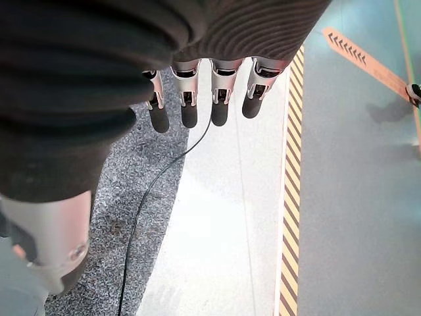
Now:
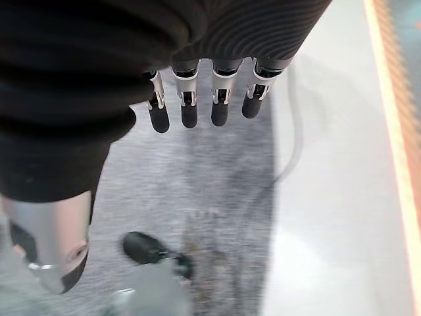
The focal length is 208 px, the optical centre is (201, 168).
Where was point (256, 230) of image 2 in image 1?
[158, 198]
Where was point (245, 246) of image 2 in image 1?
[144, 213]
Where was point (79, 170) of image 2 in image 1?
on the gripper
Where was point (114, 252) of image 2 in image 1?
out of view
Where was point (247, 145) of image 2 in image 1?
hidden
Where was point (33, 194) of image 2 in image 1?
on the gripper
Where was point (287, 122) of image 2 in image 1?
[205, 97]
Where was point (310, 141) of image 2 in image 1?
hidden
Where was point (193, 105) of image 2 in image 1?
on the gripper
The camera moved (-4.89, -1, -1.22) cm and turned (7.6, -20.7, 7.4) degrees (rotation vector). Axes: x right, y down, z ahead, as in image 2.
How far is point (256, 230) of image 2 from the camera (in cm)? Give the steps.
Match in image 1: (158, 198)
Lens distortion: small
With the camera's turn undone = (158, 198) rotated by (-7.6, 20.7, -7.4) degrees = (240, 227)
Parallax in x = 240 - 256 = -16 px
Pixels from centre = 240 - 201 = 39 px
Depth = (focal length × move right - pixels from centre × move ahead) / parallax = (208 × (-4.89) - 39 × (-1.22)) / (-16) = (-1017.12 - (-47.58)) / (-16) = -969.54 / (-16) = 60.6 cm
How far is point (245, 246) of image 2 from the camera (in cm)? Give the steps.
Match in image 1: (144, 213)
Lens distortion: small
With the camera's turn undone = (144, 213) rotated by (-7.6, 20.7, -7.4) degrees = (228, 244)
Parallax in x = 228 - 245 = -17 px
Pixels from centre = 228 - 201 = 27 px
Depth = (focal length × move right - pixels from centre × move ahead) / parallax = (208 × (-4.89) - 27 × (-1.22)) / (-17) = (-1017.12 - (-32.94)) / (-17) = -984.18 / (-17) = 57.9 cm
